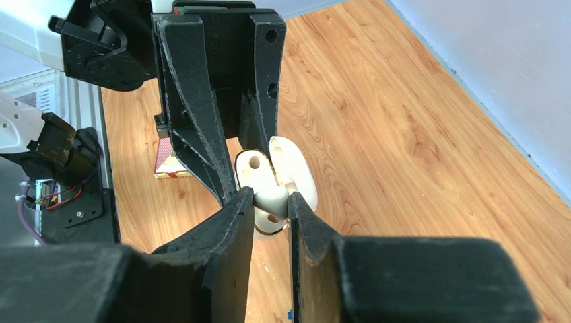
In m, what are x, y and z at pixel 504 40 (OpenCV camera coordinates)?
(0.384, -0.206, 0.494)

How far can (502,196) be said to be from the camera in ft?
1.585

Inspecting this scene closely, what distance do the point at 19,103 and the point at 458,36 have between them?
29.84 inches

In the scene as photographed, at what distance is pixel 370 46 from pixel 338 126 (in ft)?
0.765

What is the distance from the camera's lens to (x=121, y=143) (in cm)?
56.8

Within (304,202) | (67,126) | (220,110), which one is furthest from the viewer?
(67,126)

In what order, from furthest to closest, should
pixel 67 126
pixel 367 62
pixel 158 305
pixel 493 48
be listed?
pixel 367 62, pixel 493 48, pixel 67 126, pixel 158 305

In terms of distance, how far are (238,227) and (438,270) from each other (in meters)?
0.076

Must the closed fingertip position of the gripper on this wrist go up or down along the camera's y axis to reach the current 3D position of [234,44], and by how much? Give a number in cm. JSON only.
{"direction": "up", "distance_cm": 8.9}

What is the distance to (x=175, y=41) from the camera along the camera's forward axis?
147 millimetres

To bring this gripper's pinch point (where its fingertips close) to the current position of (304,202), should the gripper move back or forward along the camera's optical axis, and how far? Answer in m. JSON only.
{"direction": "back", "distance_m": 0.026}

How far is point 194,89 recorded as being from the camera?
0.529ft

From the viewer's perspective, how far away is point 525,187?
19.23 inches

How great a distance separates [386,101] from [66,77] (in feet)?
2.334

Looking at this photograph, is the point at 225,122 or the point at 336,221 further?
the point at 336,221

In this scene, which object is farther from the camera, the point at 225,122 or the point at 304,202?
the point at 225,122

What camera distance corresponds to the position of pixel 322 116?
57.3 centimetres

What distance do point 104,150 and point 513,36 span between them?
0.766 metres

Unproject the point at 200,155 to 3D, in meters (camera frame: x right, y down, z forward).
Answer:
(-0.052, -0.003, 0.185)

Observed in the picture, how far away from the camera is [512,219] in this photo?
46.6 cm

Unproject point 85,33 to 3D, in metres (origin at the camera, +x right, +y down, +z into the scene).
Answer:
(-0.158, -0.101, 0.229)

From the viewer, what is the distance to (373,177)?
0.510 meters

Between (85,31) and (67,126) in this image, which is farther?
(67,126)

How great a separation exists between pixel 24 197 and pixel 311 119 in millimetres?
547

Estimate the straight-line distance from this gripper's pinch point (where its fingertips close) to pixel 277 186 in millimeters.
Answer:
13

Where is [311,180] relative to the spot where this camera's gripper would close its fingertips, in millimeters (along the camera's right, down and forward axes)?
(22, -7, 8)

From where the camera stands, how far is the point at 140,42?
240 mm
